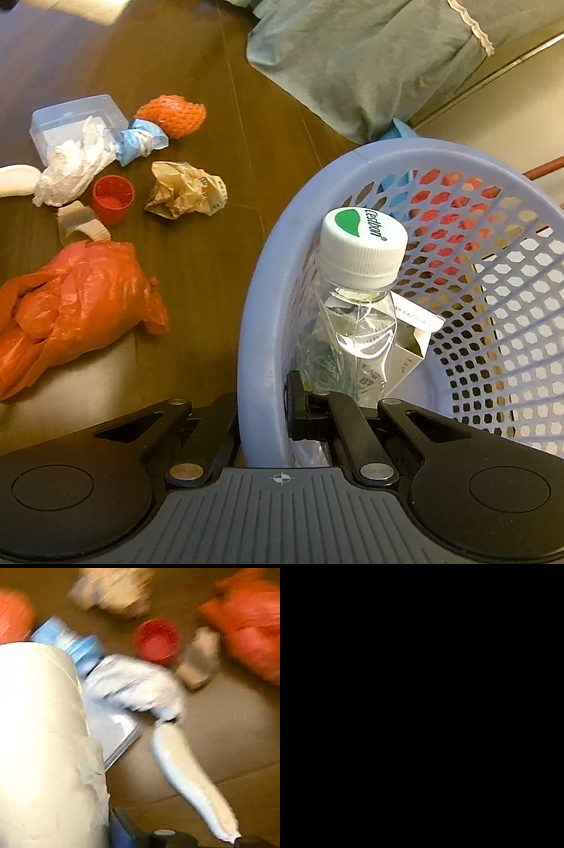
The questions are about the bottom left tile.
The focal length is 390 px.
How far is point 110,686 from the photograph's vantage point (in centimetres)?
29.5

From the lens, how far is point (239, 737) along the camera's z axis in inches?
12.20

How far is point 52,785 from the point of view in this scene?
0.128 m

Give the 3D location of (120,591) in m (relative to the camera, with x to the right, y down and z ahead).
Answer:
(-0.013, -0.095, 0.311)

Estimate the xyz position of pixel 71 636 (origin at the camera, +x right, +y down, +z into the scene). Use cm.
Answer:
(-5.7, -6.1, 32.6)

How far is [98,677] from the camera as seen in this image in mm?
298

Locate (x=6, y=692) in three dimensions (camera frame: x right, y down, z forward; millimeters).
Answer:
(-48, -6, 136)

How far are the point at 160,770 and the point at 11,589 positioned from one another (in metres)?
0.225

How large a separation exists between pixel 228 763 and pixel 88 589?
0.185 meters

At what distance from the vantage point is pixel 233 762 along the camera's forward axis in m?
0.305

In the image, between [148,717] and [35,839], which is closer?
[35,839]

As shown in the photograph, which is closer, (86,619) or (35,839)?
(35,839)

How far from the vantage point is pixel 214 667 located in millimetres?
314

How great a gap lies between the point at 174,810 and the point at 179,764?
38 mm

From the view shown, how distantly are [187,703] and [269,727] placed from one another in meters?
0.072

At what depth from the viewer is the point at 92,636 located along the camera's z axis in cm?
34.1

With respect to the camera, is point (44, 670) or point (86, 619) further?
point (86, 619)

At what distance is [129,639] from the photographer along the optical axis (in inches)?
13.26

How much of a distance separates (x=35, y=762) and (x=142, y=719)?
0.193m

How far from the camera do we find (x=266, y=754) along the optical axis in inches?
12.00

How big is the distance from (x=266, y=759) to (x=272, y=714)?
3.8 cm
